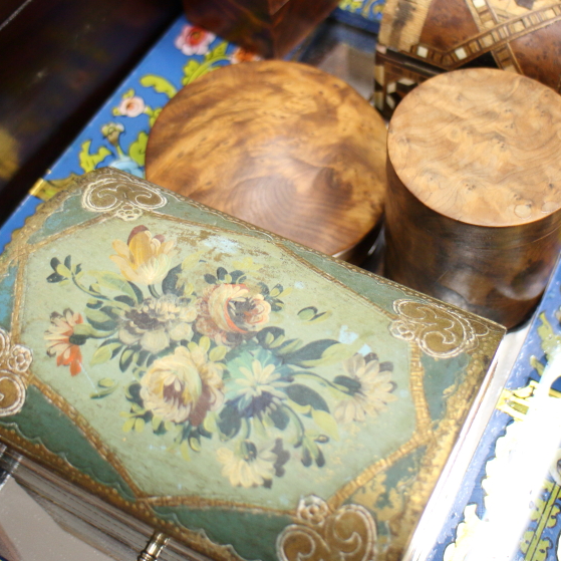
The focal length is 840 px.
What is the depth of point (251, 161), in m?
0.403
